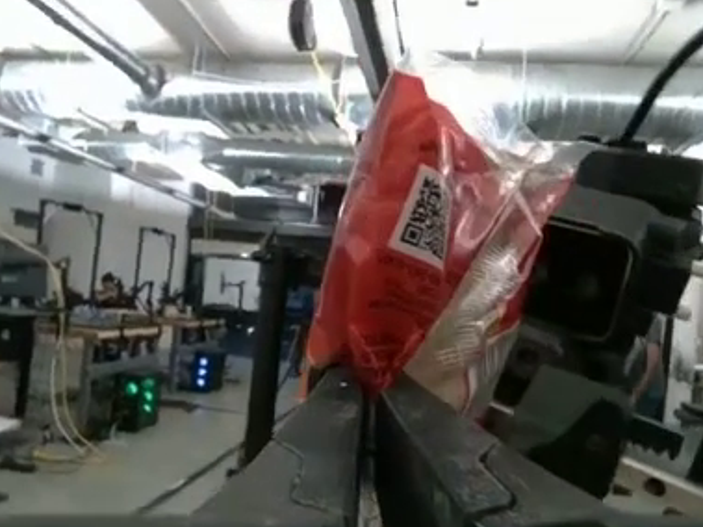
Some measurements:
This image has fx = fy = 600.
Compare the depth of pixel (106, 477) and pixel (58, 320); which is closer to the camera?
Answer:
pixel (106, 477)
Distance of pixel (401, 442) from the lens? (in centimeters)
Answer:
8
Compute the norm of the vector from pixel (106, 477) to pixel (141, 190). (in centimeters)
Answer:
303
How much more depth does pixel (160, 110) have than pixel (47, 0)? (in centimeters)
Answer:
113
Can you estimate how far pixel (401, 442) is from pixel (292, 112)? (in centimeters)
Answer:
524
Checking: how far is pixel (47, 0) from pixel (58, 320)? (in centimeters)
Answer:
230
